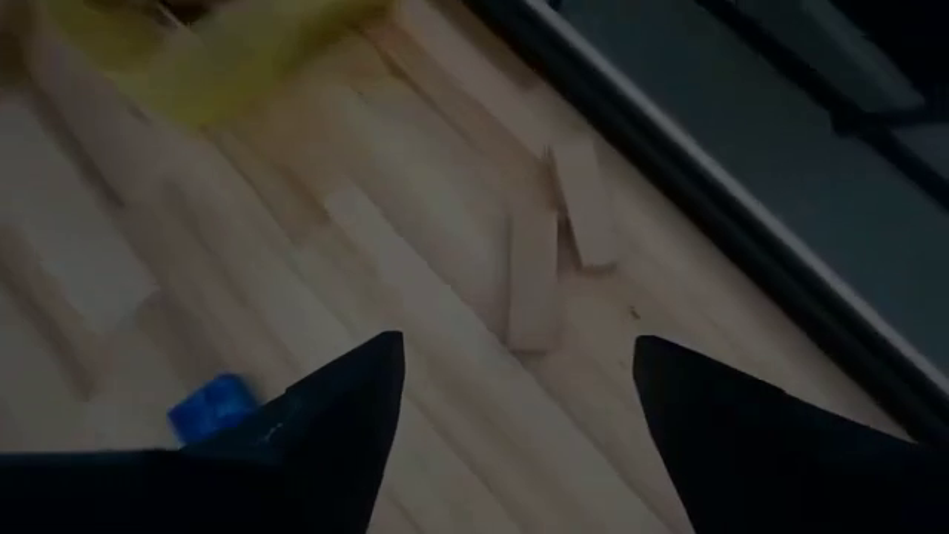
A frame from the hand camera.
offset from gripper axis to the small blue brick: Left by 13.7 cm and down by 8.8 cm
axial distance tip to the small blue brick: 9.8 cm
